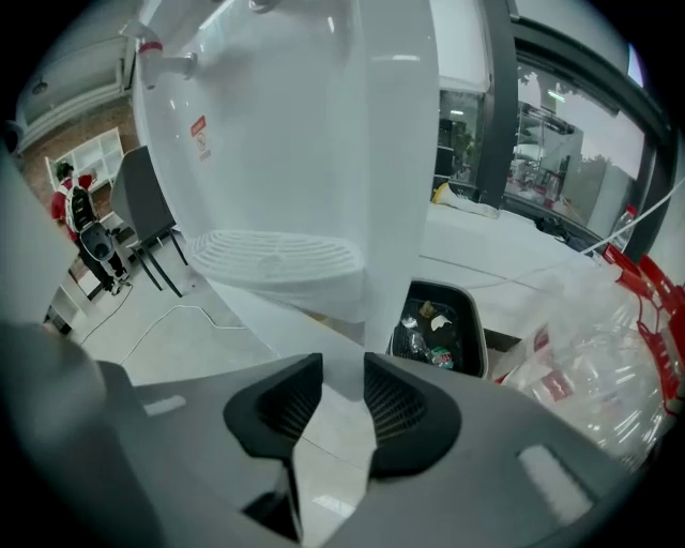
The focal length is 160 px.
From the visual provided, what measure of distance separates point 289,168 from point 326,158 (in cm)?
2.9

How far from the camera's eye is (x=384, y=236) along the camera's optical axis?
0.282 ft

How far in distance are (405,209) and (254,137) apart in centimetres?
11.4

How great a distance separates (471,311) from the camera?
322mm

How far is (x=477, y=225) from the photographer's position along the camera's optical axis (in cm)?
32.9

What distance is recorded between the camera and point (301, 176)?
94mm

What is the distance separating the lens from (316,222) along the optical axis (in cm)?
11.1

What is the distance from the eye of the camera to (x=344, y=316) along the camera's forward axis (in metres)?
0.123

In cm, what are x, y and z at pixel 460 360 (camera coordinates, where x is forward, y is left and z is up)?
(29.4, -26.7, -19.8)

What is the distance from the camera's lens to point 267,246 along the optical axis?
0.124 meters

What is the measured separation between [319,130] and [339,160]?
2.1 cm

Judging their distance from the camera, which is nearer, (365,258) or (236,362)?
(365,258)

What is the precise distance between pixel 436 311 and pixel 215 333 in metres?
0.820

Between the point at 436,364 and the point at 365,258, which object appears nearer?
the point at 365,258

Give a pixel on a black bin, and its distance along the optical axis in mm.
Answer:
(428, 332), 358 mm

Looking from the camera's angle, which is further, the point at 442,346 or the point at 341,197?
the point at 442,346

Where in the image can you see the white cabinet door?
(268,320)

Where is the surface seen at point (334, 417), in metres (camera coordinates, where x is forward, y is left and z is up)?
(0.342, 0.023, -0.382)

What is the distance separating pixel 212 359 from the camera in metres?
0.470
